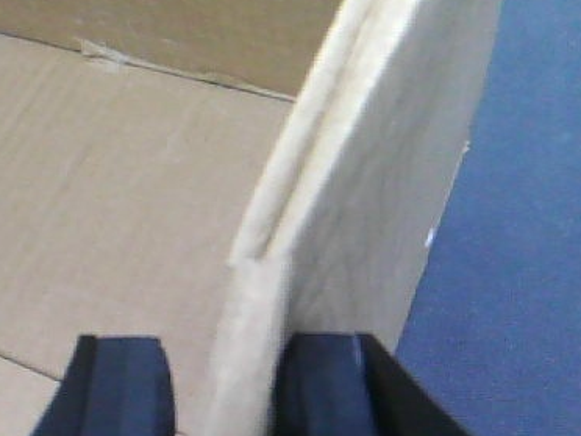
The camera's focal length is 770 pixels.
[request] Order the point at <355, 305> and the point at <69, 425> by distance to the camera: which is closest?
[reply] The point at <69, 425>.
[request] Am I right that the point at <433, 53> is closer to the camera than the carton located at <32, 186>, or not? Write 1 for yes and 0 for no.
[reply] 1
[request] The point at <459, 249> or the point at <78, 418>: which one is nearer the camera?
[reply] The point at <78, 418>.
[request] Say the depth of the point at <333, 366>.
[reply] Around 10.0cm.
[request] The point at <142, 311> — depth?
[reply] Around 30.4cm.
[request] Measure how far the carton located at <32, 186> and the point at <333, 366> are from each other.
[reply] Around 26.9cm.
